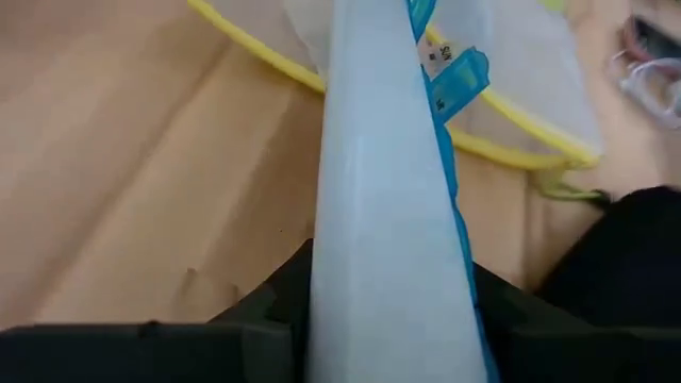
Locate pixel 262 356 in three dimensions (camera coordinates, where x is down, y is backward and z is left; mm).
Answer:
(20, -43, 10)

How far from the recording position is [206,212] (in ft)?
0.561

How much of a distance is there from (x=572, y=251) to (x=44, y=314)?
0.263 metres

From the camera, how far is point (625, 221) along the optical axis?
20.8 centimetres

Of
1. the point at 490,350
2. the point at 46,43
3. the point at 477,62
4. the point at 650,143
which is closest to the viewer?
the point at 490,350

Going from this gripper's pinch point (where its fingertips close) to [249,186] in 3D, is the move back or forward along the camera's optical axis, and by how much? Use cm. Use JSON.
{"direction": "forward", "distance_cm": 7.3}

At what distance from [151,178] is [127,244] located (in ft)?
0.112

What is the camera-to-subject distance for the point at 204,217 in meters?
0.169

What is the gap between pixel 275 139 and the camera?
199 mm

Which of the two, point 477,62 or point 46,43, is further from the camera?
point 46,43

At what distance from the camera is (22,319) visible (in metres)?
0.134

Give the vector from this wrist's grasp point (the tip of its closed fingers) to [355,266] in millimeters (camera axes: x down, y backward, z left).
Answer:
(-4, 43, 8)

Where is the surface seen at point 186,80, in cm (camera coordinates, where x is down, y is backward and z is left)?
(-6.5, -20.0, 9.0)

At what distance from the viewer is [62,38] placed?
0.190 m

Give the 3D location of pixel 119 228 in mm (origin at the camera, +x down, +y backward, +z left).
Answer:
(16, -157, 101)

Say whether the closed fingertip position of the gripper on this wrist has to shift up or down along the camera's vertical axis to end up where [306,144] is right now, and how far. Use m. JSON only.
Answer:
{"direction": "up", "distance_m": 0.047}

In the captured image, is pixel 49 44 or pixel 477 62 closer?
pixel 477 62

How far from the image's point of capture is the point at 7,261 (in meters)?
0.140

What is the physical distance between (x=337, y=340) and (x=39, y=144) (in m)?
0.183

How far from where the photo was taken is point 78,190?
0.159m

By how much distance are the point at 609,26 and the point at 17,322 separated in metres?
0.531

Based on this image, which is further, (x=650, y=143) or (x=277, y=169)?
(x=650, y=143)

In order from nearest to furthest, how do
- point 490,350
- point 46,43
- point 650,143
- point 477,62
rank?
1. point 490,350
2. point 477,62
3. point 46,43
4. point 650,143

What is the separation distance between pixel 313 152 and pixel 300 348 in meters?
0.147

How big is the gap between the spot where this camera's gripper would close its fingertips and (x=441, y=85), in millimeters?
61

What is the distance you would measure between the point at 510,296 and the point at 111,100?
0.205 metres

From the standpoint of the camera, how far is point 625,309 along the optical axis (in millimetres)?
166
